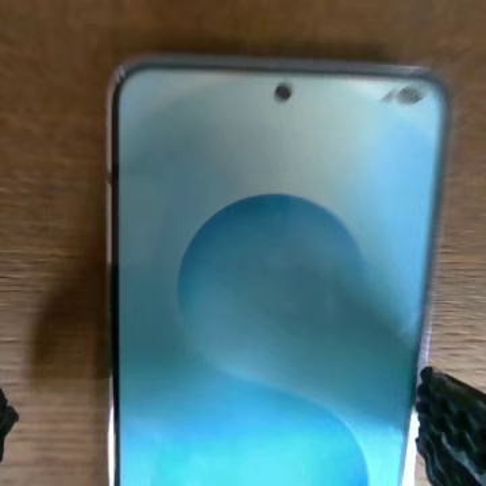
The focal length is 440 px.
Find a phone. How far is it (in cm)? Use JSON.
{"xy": [277, 155], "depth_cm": 9.4}
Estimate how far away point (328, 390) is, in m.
0.101
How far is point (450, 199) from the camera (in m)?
0.107
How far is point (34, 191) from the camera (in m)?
0.103
